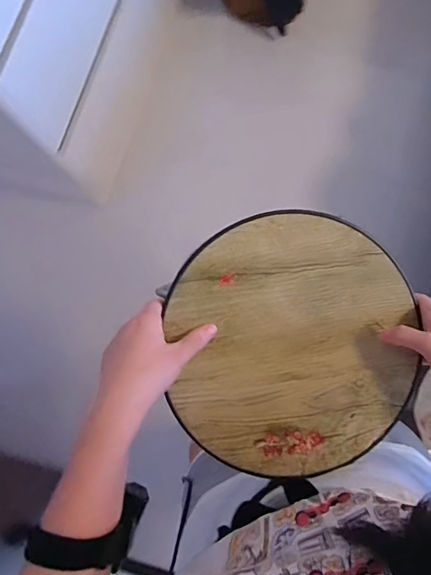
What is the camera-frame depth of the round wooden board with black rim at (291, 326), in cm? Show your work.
Opposite edges: (291, 209), (291, 477)
Real size across the line of sight ≈ 28.6 cm
Apparent size = 477 - 209 = 268 px
Focal length ≈ 440 px
Distance from the camera = focal length * real size / apparent size = 440 * 28.6 / 268 = 47.0 cm
